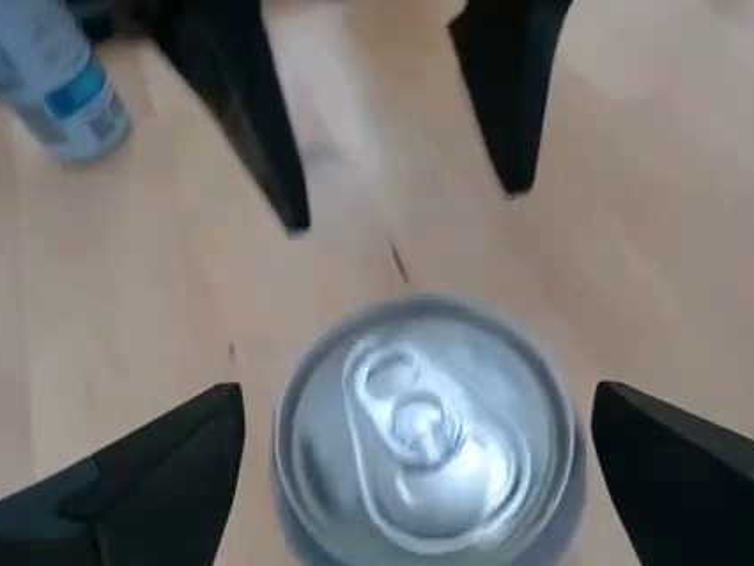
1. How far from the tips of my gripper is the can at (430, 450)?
~10 millimeters
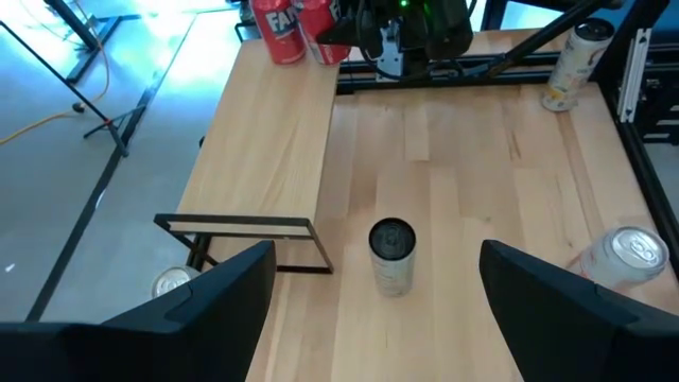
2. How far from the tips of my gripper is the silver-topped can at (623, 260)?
~411 millimeters
